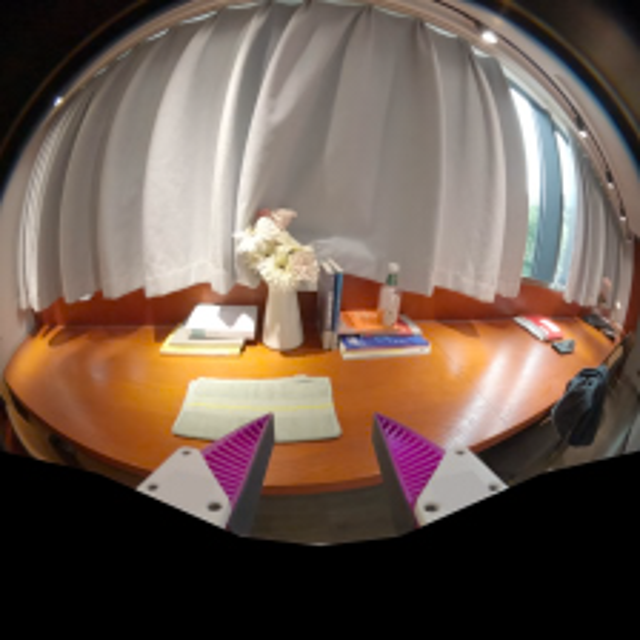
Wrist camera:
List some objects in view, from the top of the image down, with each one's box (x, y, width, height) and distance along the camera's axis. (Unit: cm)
- white flower bouquet: [234, 209, 86, 82], 59.7 cm
- book: [317, 260, 17, 89], 68.1 cm
- clear spray bottle: [377, 263, 23, 63], 75.2 cm
- white vase: [263, 286, 40, 65], 72.1 cm
- book: [186, 303, 71, 37], 74.6 cm
- book: [340, 311, 83, 23], 82.8 cm
- book: [160, 326, 83, 31], 69.8 cm
- book: [340, 334, 91, 26], 73.5 cm

